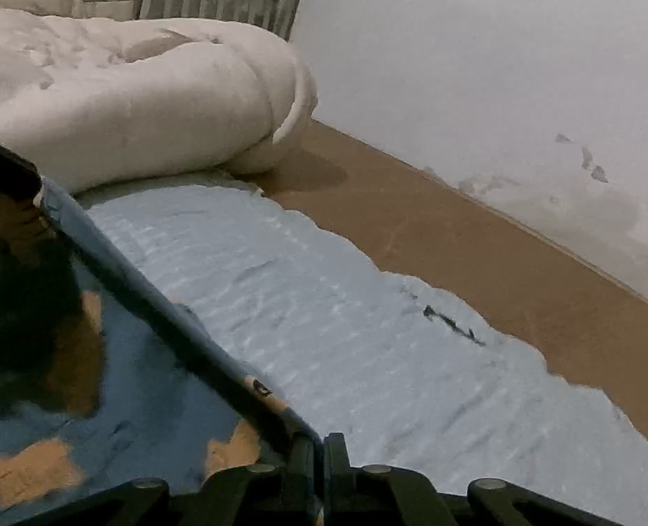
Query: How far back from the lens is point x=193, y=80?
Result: Roughly 72.3 cm from the viewpoint.
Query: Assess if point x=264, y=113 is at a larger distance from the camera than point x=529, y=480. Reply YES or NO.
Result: YES
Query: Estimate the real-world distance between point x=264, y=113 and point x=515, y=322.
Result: I get 52.8 cm.
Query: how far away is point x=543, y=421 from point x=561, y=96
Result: Around 105.3 cm, point to point.
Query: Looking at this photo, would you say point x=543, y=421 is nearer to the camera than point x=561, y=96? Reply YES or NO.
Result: YES
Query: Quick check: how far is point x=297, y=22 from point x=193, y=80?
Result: Just about 125.2 cm.
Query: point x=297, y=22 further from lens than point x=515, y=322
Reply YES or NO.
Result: YES
